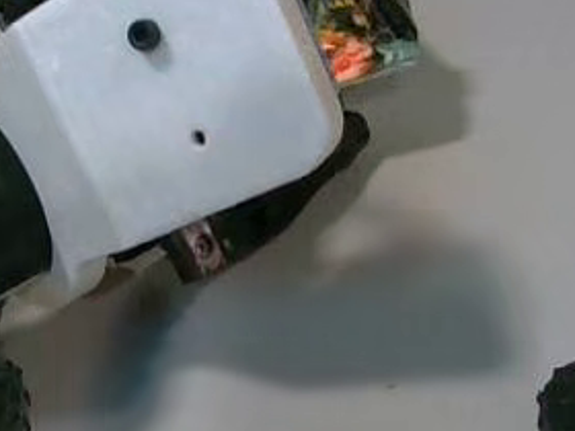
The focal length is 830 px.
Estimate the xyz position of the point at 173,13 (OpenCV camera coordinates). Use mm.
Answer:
(-20, -34, 146)

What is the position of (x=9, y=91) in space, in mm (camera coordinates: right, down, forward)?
(-57, -25, 170)

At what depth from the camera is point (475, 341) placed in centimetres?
21.6

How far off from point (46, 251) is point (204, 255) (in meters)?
0.042

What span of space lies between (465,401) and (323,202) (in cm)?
8.7

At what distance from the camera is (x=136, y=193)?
164 mm

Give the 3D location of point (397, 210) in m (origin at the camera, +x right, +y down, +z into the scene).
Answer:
(0.033, -0.001, 0.256)

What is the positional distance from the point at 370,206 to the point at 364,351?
0.055 m

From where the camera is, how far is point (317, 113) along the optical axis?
145 millimetres

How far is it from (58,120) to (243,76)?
4.3cm

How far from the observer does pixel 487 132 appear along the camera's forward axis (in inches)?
10.73

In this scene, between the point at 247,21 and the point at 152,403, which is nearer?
the point at 247,21

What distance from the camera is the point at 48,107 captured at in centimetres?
16.5

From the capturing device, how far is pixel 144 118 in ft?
0.512

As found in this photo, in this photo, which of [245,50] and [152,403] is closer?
[245,50]

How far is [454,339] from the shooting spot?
0.713ft

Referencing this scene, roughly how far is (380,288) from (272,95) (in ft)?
0.336

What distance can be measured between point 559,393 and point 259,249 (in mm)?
158

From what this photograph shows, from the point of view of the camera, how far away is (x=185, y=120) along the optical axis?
15.3 centimetres

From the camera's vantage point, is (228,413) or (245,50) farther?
(228,413)

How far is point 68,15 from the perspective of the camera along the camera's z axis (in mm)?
154
